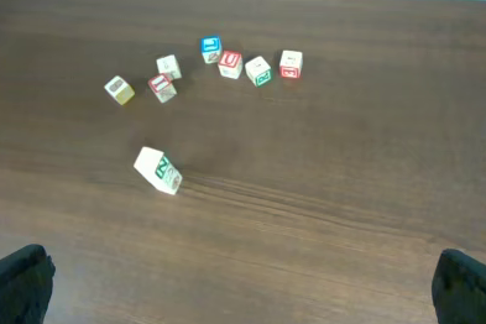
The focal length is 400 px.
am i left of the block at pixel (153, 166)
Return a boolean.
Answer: false
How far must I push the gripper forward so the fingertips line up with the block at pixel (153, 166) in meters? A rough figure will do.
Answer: 0.37m
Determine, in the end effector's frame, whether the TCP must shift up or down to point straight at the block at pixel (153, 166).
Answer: down
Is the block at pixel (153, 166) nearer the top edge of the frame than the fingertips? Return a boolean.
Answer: true
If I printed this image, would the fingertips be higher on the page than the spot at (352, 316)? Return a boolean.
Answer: true
